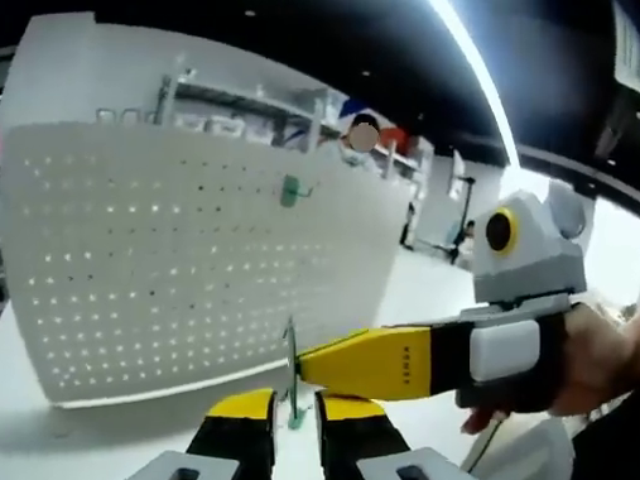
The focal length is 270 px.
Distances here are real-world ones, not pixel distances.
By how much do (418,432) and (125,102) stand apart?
9.677ft

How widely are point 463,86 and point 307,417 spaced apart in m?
3.75

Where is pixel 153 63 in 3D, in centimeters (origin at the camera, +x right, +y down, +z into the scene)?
(-154.8, -179.5, 183.5)

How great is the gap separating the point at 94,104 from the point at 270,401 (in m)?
2.85

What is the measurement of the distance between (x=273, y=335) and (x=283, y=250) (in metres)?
0.15

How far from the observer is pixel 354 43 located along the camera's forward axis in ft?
7.69

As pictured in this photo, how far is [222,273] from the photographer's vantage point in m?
0.33

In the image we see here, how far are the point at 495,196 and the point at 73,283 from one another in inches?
228.46

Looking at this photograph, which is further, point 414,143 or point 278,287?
point 414,143

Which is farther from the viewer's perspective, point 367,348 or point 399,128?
point 399,128

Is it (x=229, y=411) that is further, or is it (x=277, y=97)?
(x=277, y=97)

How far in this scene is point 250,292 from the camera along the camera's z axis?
14.70 inches

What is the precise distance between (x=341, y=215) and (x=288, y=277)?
0.14m

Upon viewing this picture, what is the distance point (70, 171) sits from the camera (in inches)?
6.76

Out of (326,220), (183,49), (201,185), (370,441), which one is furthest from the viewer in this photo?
(183,49)

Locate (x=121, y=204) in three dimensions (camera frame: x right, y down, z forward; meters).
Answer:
(-0.203, -0.043, 0.222)

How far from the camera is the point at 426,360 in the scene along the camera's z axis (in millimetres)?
82

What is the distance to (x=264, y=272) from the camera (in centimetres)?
38.0

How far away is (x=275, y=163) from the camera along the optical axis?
13.43 inches

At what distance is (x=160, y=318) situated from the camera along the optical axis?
0.934ft

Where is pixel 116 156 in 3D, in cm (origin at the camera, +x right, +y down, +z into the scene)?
(-20.1, -9.1, 20.5)

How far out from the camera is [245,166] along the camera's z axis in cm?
31.3

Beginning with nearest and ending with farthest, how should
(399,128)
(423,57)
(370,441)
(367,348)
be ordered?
1. (370,441)
2. (367,348)
3. (423,57)
4. (399,128)
